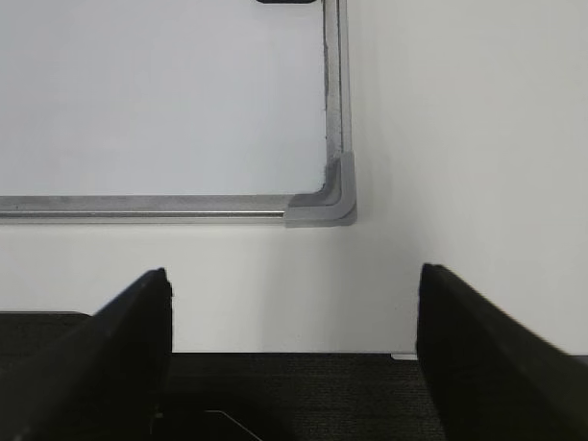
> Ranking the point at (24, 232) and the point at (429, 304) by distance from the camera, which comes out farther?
The point at (24, 232)
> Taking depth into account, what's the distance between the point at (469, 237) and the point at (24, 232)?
Roughly 29.2 centimetres
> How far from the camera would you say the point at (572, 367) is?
Roughly 7.7 centimetres
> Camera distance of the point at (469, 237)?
Roughly 30.5 centimetres
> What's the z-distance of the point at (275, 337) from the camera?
Roughly 29.2 centimetres
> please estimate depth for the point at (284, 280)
Roughly 30.2 centimetres
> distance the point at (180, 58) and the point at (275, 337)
Roughly 21.5 centimetres
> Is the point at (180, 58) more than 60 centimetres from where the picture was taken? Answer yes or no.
No
